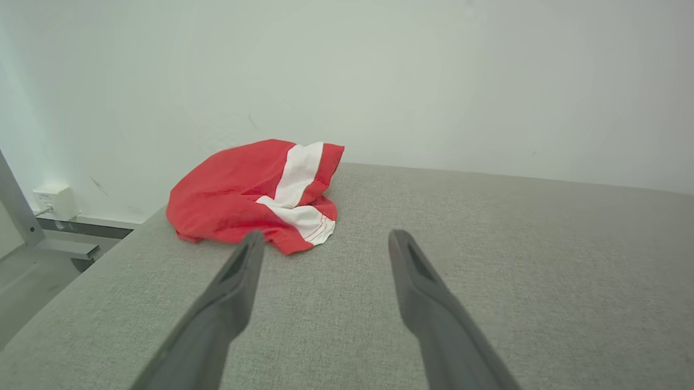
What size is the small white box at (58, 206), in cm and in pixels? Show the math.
True size ≈ 9.9 cm
Edges: (49, 185), (64, 220)
Apparent size = √((64 − 49)² + (220 − 185)²) = 38 px
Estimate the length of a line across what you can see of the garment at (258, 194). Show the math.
True size ≈ 18.9 cm
Edges: (175, 186), (331, 201)
Apparent size = √((331 − 175)² + (201 − 186)²) = 157 px
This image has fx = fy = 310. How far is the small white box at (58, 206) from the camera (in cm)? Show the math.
Depth = focal length × true size ÷ apparent size = 310 × 9.9 ÷ 38 = 80.8 cm
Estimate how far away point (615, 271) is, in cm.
27.0
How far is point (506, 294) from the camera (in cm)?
25.2
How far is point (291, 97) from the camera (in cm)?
62.8
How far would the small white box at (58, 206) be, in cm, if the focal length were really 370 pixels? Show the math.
Depth = focal length × true size ÷ apparent size = 370 × 9.9 ÷ 38 = 96.4 cm
